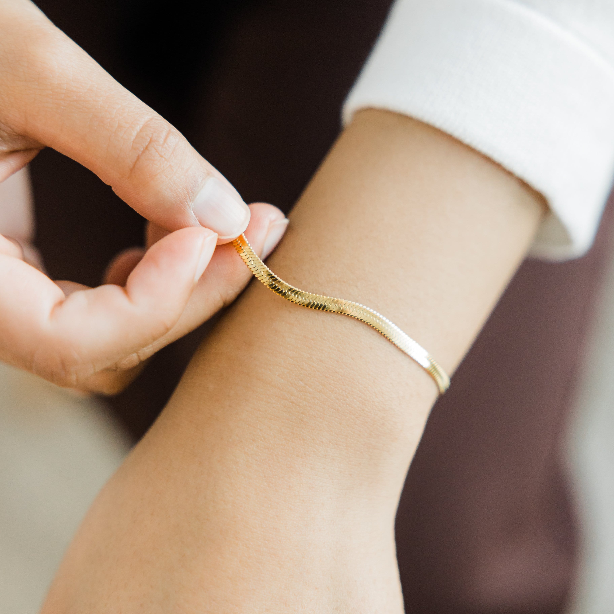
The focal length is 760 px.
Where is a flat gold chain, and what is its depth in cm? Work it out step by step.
Location: (342, 310)
Endpoints: (232, 244), (449, 378)
Size in pixels = sqrt((449 - 232)^2 + (378 - 244)^2) = 255 px
Physical size ≈ 6.3 cm
Depth = focal length * physical size / size in pixels = 760 * 6.3 / 255 = 18.8 cm
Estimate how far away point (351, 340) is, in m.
0.186
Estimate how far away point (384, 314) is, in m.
0.187
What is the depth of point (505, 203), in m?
0.193
